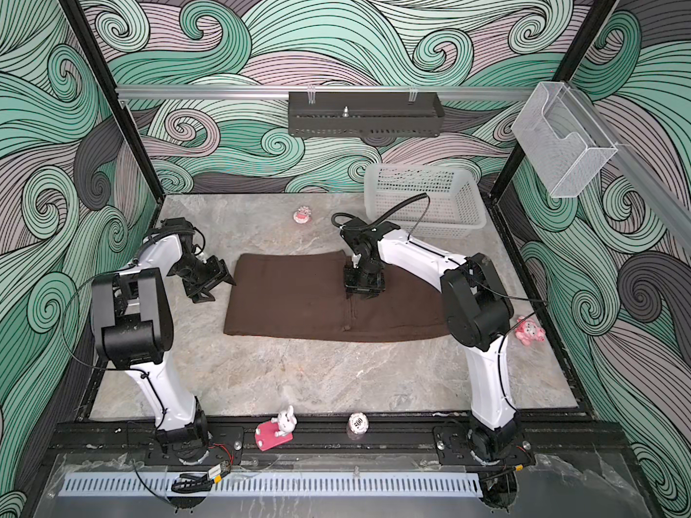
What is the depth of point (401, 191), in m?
1.251
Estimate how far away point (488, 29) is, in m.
0.877
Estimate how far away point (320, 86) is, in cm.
98.7
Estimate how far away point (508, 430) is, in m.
0.643
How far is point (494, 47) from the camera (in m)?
0.914
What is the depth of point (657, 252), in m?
0.703
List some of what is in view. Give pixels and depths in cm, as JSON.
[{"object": "white slotted cable duct", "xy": [377, 484], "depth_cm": 70.9}, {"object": "black front mounting rail", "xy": [562, 438], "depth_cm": 76.7}, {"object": "pink card with bunny figure", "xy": [277, 431], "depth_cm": 72.0}, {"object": "small pink white cupcake toy", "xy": [303, 215], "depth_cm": 114.8}]
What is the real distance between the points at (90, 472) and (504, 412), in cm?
81.5
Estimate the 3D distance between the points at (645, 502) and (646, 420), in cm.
14.8
